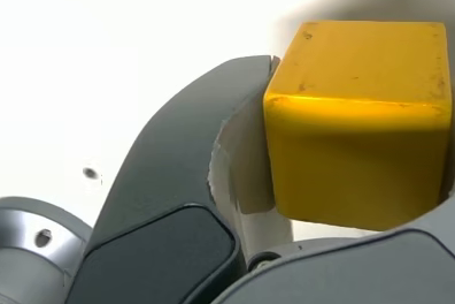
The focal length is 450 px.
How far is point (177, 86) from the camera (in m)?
0.230
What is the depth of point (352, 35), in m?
0.115
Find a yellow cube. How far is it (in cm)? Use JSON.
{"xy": [357, 96], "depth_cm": 9.3}
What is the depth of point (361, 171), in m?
0.100
